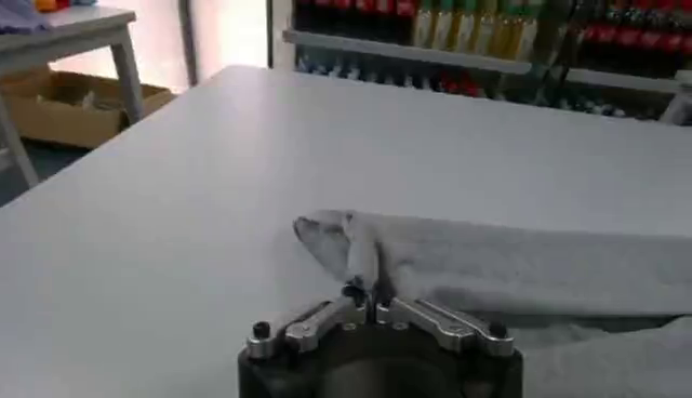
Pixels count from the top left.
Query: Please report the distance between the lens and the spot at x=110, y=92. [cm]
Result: 199.6cm
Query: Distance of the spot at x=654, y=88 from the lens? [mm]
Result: 1222mm
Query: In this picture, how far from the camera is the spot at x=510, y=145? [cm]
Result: 46.7cm
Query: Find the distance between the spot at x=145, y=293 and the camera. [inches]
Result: 8.6in
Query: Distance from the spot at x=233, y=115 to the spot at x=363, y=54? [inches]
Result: 44.9in
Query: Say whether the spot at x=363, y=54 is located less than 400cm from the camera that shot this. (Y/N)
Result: Y
